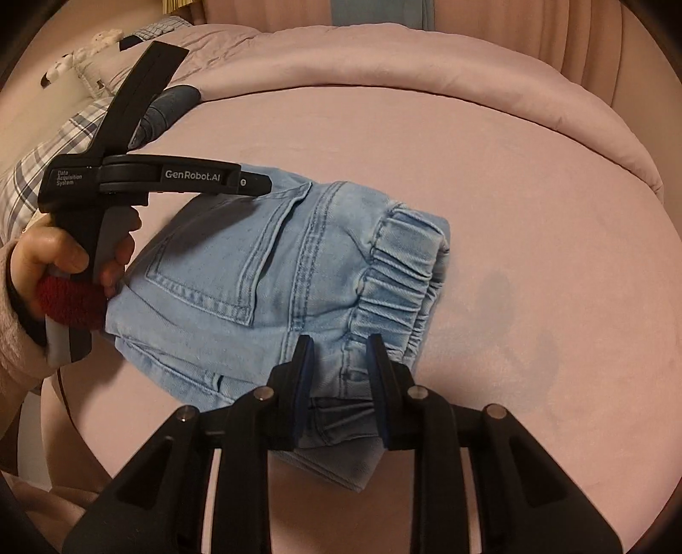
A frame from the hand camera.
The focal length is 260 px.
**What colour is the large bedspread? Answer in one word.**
Pink

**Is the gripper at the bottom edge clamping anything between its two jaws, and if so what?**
Nothing clamped; its jaws are apart

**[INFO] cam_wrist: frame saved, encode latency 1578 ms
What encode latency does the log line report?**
1578 ms

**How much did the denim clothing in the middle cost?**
Can't tell from the photo

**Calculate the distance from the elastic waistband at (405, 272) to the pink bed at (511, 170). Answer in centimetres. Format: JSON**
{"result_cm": 23.1}

